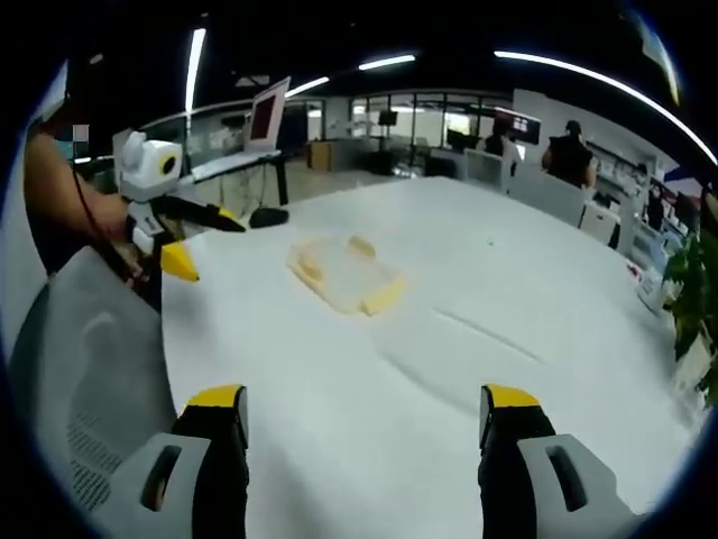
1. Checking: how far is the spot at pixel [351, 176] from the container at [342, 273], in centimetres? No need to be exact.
460 centimetres.
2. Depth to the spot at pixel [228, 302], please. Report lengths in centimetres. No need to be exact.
30 centimetres.
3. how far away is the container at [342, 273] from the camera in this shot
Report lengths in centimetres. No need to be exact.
36 centimetres.
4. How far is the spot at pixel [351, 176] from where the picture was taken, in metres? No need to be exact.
4.50 metres.
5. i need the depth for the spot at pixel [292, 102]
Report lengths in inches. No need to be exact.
179 inches.
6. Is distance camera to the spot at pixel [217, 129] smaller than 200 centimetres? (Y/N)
N.
